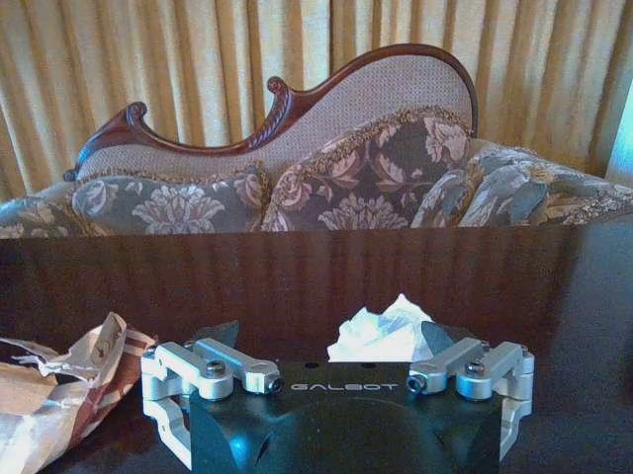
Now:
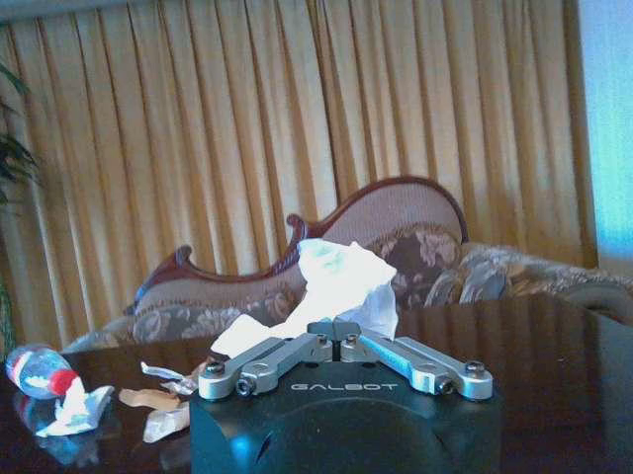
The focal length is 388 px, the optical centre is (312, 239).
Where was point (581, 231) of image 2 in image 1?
[590, 141]
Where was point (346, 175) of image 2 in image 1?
[344, 36]
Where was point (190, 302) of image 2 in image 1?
[143, 174]
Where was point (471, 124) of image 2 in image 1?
out of view
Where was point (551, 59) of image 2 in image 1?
out of view
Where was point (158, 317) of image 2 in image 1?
[103, 188]
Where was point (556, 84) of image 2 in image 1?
out of view
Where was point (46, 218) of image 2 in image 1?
out of view
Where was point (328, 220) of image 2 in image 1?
[318, 90]
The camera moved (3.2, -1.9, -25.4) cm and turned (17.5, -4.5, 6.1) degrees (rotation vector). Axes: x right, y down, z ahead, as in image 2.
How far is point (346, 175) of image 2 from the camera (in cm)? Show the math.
Same point in image 1: (344, 36)
Lens distortion: small
Corrected for the turn = (344, 36) rotated by (-17.5, 4.5, -6.1) degrees = (356, 165)
Parallax in x = 356 - 346 = 10 px
Pixels from centre = 356 - 312 = 44 px
Depth = (focal length * move right - pixels from centre * move ahead) / parallax = (388 * 3.2 - 44 * (-25.4)) / 10 = (1241.6 - (-1117.6)) / 10 = 2359.2 / 10 = 235.9 cm
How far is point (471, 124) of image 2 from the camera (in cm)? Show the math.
Same point in image 1: out of view, so can't triangulate
Estimated depth: about 235.6 cm
